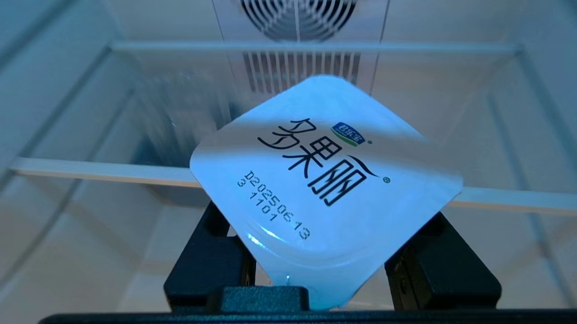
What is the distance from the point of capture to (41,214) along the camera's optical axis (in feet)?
0.621

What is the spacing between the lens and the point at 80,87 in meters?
0.231

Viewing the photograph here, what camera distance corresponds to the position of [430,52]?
220 millimetres

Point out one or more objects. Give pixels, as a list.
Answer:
- foil-lidded cup [324,180]

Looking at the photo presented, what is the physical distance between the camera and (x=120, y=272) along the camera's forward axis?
24.6 centimetres

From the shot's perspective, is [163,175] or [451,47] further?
[451,47]

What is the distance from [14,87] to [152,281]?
0.595 feet

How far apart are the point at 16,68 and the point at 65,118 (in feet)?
0.136

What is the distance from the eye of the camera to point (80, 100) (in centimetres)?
23.1

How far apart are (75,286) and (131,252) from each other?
62 mm

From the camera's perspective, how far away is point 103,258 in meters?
0.229

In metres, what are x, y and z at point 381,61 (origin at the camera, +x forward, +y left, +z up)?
(0.232, -0.072, 0.081)

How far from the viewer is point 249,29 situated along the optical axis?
0.235 m

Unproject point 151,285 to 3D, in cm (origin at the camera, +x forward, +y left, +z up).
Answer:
(26.0, 12.4, -10.9)

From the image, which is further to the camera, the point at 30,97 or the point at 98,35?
the point at 98,35

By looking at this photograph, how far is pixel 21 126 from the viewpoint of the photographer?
192mm

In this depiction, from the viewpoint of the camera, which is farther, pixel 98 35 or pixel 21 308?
pixel 98 35

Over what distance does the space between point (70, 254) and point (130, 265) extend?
66 millimetres
